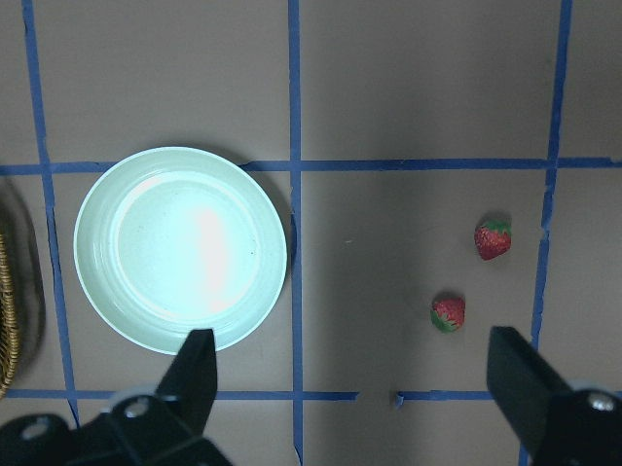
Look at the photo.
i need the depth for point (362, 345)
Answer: 457 mm
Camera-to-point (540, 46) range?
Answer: 395 mm
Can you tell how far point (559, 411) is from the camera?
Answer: 103 mm
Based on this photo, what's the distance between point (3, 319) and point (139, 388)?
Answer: 145 mm
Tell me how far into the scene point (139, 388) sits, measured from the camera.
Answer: 476 mm
